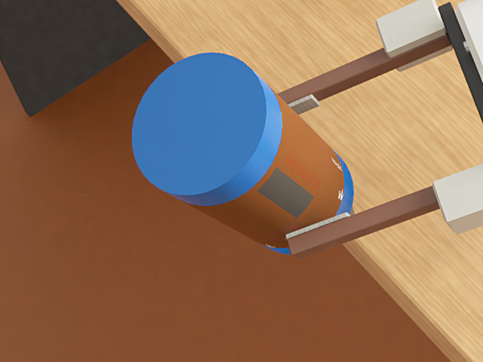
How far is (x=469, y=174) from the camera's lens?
31.9cm

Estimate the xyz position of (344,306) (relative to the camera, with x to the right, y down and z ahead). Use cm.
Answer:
(19.2, 23.5, 150.2)

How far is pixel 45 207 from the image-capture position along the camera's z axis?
158.8cm

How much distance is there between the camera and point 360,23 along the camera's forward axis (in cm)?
65.6

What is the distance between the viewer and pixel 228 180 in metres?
0.290

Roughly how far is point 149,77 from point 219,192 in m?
1.451

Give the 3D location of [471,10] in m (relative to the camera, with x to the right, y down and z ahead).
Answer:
(0.094, -0.070, 0.331)

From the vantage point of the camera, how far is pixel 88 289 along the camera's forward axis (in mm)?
1516

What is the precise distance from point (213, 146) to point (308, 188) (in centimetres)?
5.5

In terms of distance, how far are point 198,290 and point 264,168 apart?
123.8 centimetres

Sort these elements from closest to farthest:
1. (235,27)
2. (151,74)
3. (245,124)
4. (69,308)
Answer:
(245,124)
(235,27)
(69,308)
(151,74)

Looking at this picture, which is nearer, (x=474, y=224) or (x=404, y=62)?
(x=474, y=224)

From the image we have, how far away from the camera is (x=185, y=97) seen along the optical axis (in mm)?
309

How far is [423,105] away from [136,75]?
1.165m

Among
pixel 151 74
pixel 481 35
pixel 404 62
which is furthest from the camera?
pixel 151 74

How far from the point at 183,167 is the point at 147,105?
0.033 meters

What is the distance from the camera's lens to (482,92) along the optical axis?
329mm

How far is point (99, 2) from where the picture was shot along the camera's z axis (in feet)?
5.076

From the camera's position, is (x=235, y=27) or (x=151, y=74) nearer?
(x=235, y=27)

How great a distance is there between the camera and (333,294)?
1512 millimetres

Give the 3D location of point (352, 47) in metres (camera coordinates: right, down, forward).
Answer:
(0.089, -0.107, 0.646)

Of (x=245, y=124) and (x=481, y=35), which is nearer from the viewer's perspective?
(x=245, y=124)

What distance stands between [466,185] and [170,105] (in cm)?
12.1
